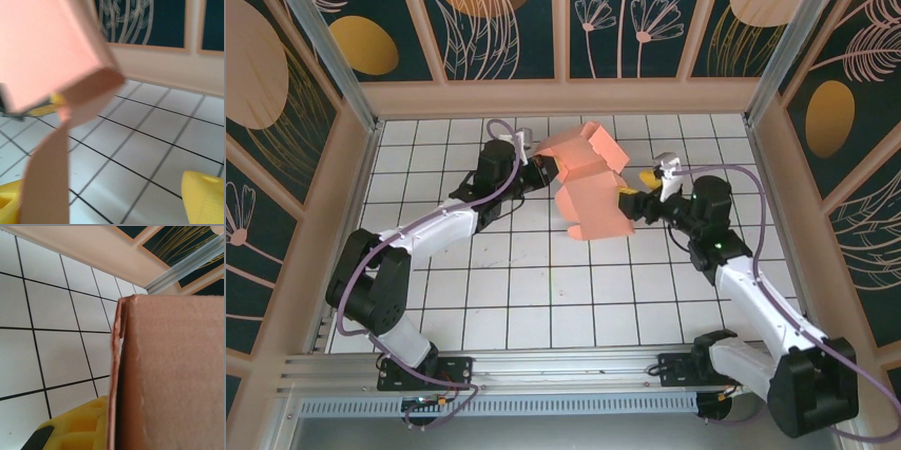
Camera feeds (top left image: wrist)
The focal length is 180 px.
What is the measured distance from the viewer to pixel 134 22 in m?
0.556

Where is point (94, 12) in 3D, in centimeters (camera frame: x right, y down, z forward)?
(-6.2, -34.0, 63.2)

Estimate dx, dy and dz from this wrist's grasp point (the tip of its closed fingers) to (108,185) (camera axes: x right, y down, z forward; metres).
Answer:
(-0.009, 0.108, 0.265)

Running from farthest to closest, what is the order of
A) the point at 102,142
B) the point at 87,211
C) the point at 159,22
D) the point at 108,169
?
the point at 159,22, the point at 102,142, the point at 108,169, the point at 87,211

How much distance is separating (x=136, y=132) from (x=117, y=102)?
0.475 ft

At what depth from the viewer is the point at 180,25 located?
473mm

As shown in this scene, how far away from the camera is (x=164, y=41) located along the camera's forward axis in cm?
52.7

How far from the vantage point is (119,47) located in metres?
0.648

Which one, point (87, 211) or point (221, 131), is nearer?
point (87, 211)

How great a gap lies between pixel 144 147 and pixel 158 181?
8.5 centimetres

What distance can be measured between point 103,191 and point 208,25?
1.441ft

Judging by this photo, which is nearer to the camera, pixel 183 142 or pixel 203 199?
pixel 203 199

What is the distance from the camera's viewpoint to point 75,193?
358 mm

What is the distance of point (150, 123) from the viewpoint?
0.465 m

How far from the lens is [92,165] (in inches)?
15.80

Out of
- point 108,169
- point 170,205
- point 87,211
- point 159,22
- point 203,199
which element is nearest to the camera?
point 203,199

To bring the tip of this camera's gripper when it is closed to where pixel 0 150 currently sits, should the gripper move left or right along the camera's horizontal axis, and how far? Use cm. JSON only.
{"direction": "left", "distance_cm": 30.8}

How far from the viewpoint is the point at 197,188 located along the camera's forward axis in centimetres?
7.5

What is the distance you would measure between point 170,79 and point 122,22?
0.232 meters

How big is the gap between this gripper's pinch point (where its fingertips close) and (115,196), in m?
0.272

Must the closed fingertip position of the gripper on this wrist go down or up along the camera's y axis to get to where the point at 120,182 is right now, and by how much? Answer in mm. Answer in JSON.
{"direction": "down", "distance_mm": 102}

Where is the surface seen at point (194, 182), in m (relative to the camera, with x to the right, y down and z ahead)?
(0.035, 0.030, 0.078)

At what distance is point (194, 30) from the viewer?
18.07 inches

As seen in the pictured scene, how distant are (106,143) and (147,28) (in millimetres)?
353

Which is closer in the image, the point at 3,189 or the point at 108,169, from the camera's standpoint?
the point at 3,189

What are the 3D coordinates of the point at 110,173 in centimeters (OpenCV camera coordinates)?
(-0.2, 12.7, 37.6)
